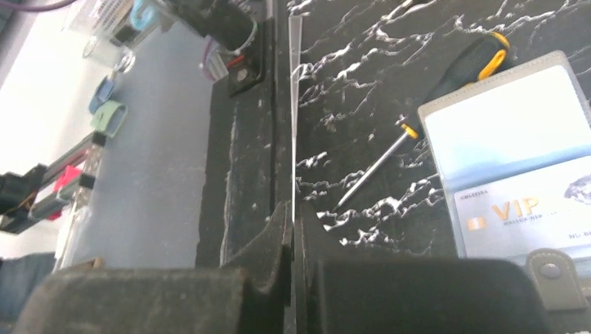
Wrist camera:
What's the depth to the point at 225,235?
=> It's roughly 42.1 cm from the lens.
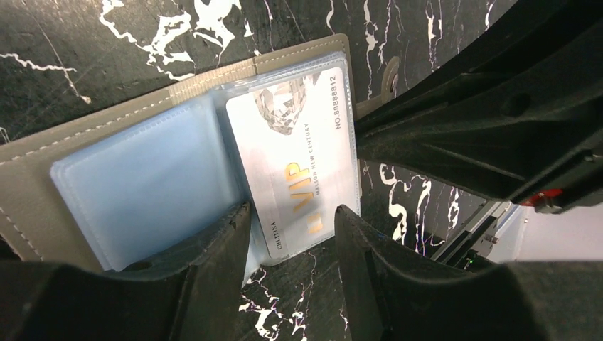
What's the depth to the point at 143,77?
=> It's roughly 11.0 cm from the lens.
